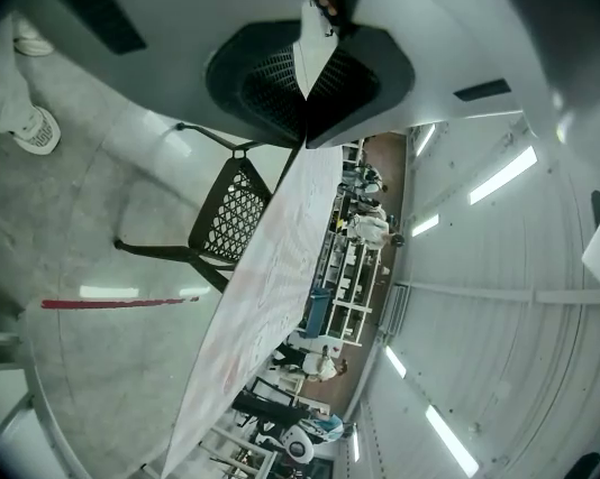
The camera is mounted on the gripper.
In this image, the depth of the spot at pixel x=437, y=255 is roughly 3.2 m.
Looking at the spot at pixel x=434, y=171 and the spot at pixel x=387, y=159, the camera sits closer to the spot at pixel x=434, y=171.
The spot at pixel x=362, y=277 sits 4.8 m from the camera.
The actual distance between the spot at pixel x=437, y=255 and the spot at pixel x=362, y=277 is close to 2.2 m.
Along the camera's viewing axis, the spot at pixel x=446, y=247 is 2.9 m out.
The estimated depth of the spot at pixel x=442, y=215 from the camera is 3.3 m.
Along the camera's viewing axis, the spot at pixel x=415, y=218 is 4.6 m out.
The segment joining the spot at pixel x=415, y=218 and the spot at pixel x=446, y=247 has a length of 2.0 m.
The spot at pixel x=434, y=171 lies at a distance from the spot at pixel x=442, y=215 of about 1.5 m.
